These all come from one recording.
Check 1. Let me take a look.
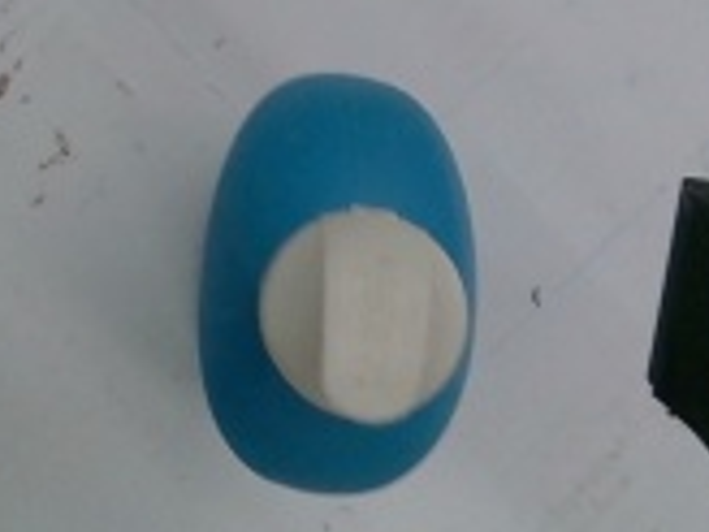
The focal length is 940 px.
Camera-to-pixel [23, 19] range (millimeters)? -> 329
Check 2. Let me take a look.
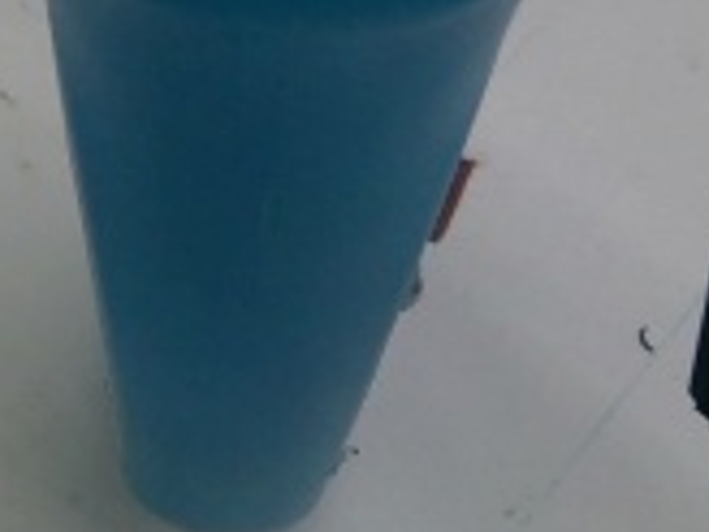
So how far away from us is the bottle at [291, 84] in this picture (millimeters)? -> 71
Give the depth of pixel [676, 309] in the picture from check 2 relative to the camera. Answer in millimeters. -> 238
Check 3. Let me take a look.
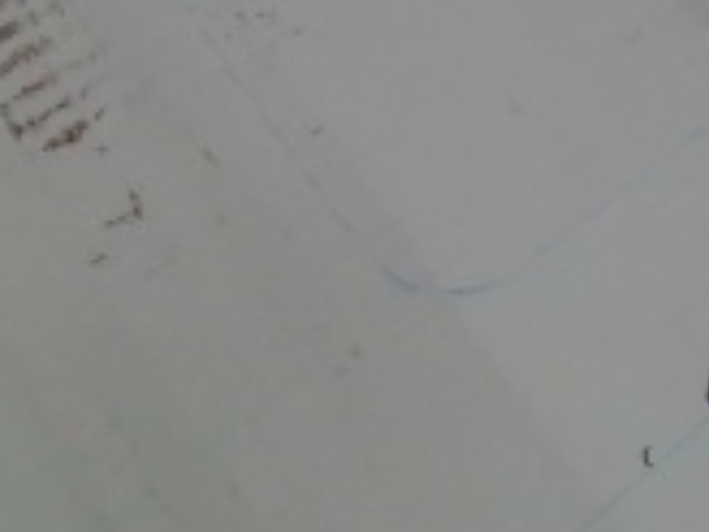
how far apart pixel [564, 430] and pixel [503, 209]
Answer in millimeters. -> 74
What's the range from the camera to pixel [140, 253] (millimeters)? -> 295
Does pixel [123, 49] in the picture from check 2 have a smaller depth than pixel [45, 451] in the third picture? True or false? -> True
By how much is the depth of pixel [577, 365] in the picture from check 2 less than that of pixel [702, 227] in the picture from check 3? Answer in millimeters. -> 132
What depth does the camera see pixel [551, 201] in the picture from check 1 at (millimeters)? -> 361
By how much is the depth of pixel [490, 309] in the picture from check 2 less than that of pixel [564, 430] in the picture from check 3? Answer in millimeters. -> 89
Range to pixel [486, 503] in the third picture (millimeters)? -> 305
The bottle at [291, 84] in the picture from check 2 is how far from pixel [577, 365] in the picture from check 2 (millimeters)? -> 169
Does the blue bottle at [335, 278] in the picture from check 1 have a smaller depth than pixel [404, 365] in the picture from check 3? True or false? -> True
